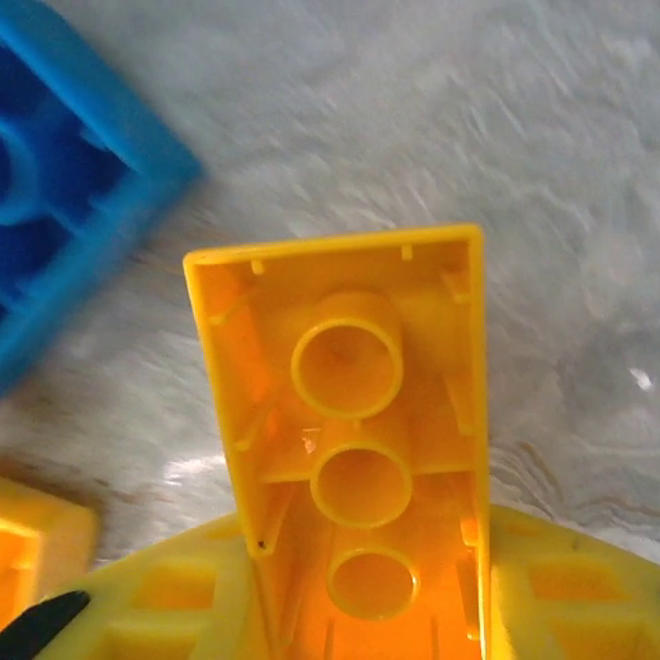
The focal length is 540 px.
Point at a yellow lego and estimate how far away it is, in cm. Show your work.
Location: (343, 343)
Opposite edges: (226, 451), (485, 441)
Size in the image = sqrt((485 - 226)**2 + (451 - 441)**2) = 259 px
True size ~ 3.2 cm
Distance = focal length * true size / size in the image = 540 * 3.2 / 259 = 6.7 cm
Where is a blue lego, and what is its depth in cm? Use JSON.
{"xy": [55, 171], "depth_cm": 6.9}
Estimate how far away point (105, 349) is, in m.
0.098
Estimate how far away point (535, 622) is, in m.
0.062
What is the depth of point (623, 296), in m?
0.085
